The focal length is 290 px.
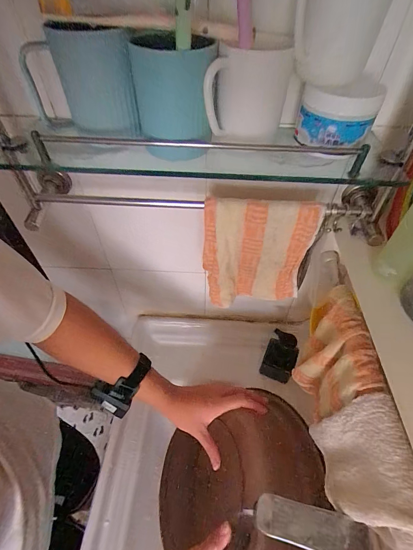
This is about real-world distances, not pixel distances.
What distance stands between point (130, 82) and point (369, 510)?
1.594 feet

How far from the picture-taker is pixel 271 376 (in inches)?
24.53

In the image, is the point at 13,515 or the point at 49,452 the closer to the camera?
the point at 13,515

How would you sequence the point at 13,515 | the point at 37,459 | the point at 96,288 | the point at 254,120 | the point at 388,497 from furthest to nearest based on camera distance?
the point at 96,288 > the point at 37,459 > the point at 13,515 > the point at 254,120 > the point at 388,497

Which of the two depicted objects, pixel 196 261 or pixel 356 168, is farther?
pixel 196 261

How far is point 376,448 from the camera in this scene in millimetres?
298

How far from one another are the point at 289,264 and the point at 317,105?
8.49 inches

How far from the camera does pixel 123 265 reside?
0.594 metres

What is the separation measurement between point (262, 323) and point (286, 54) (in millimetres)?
556

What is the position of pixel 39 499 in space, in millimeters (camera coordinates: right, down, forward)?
(-264, 354, 451)

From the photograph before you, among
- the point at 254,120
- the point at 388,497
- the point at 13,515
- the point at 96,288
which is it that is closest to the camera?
the point at 388,497

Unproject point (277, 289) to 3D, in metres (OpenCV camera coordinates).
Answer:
(0.122, 0.025, 0.491)

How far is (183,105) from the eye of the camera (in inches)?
11.03

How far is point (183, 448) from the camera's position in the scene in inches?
20.29

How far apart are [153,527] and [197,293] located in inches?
17.54

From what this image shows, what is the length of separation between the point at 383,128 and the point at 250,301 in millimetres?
408

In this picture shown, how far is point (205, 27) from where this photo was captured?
0.262 meters

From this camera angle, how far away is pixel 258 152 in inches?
12.00

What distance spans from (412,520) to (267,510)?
0.150 metres

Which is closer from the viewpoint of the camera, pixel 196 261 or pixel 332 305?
pixel 332 305

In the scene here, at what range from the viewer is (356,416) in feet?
1.088

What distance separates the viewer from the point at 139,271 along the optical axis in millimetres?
607

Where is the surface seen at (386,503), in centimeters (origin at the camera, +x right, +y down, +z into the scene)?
(17.1, 21.8, 27.1)
